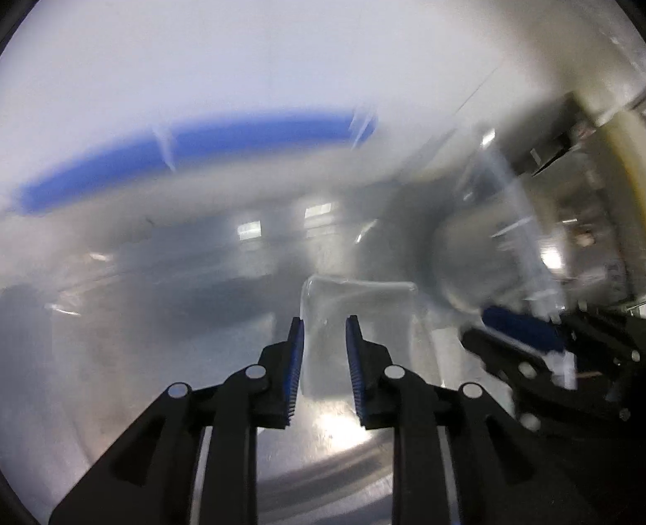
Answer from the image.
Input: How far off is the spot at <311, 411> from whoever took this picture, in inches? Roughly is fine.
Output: Depth: 7 inches.
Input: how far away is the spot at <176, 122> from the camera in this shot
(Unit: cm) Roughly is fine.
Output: The camera is 11 centimetres from the spot at <176, 122>.
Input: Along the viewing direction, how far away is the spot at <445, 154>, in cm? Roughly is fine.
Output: Roughly 24 centimetres from the viewpoint.
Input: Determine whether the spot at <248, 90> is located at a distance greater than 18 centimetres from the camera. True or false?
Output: False
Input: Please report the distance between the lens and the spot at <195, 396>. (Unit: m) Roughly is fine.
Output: About 0.06 metres.
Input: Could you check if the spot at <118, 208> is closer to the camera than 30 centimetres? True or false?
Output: True
